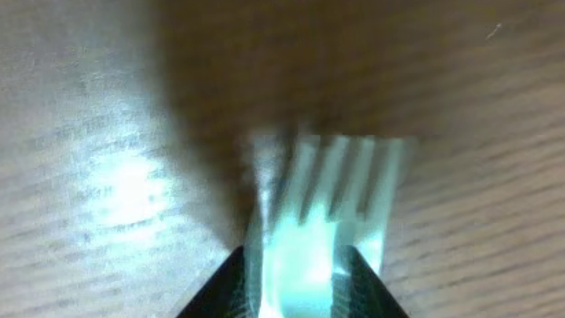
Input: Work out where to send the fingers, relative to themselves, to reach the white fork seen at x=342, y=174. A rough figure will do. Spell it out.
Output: right by one centimetre, up by two centimetres, forward by zero centimetres
